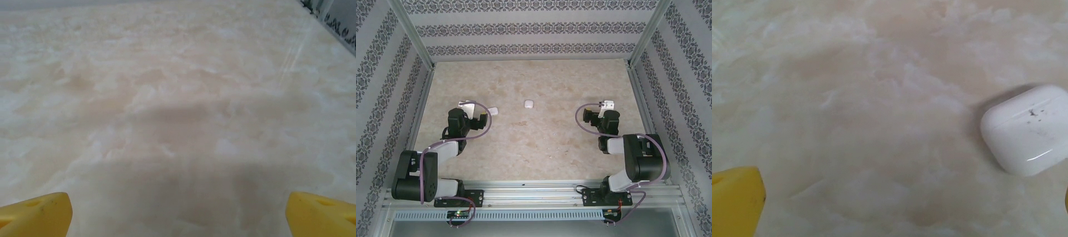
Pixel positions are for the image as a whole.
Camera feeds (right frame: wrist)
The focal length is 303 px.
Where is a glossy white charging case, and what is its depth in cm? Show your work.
Location: (1036, 129)
Edge pixels: (1018, 95), (1055, 164)
Apparent span = √((1055 - 1018)² + (164 - 95)²) = 78 px
Actual span ≈ 4.3 cm
Depth = focal length · actual span / apparent span = 303 · 4.3 / 78 = 16.7 cm
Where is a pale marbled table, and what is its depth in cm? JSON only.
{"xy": [865, 42], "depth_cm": 25.0}
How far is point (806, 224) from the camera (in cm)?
17.2
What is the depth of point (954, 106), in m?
0.206
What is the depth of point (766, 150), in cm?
20.2
